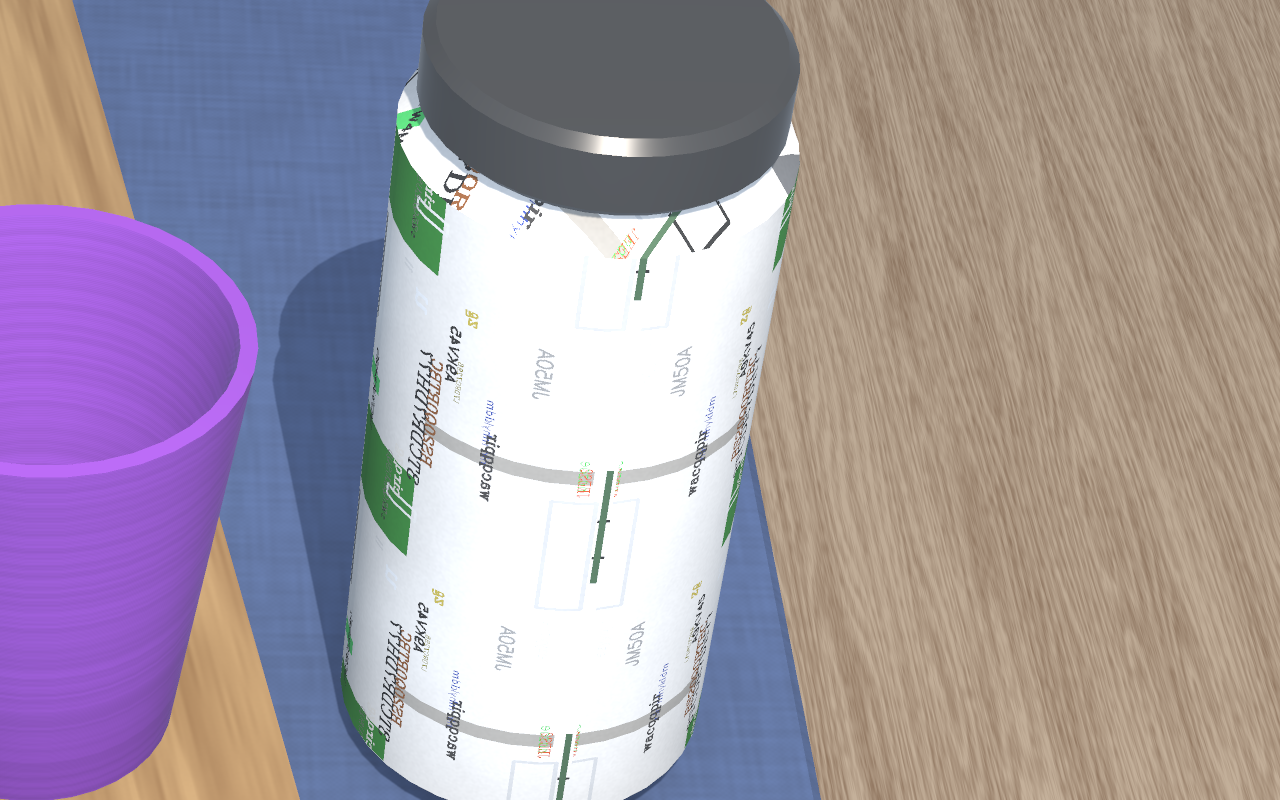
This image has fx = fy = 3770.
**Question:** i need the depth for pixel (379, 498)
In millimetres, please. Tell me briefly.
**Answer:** 650 mm.

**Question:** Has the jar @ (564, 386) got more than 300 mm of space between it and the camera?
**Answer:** yes

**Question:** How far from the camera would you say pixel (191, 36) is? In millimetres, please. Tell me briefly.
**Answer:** That's 856 mm.

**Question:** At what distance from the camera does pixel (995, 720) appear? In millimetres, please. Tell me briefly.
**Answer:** I'd say 2006 mm.

